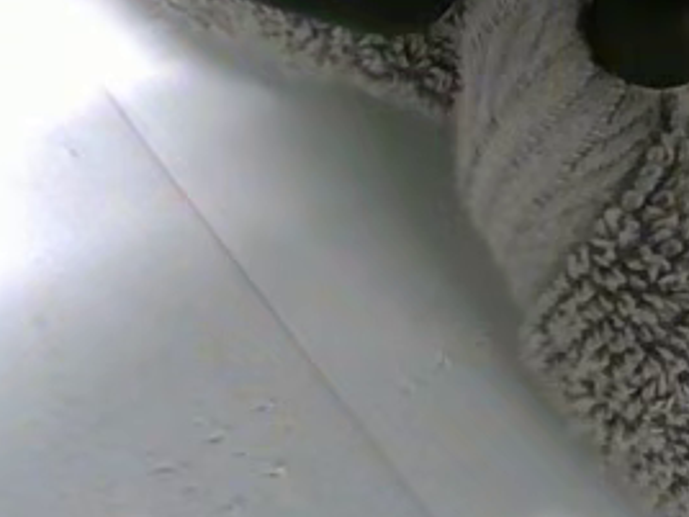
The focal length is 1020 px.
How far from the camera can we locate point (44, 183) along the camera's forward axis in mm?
143

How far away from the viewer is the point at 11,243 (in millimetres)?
139

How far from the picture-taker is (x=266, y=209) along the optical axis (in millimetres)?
148

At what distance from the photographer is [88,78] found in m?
0.151

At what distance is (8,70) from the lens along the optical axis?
14.9 centimetres

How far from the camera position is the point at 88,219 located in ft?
0.467

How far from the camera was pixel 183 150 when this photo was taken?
0.491 ft
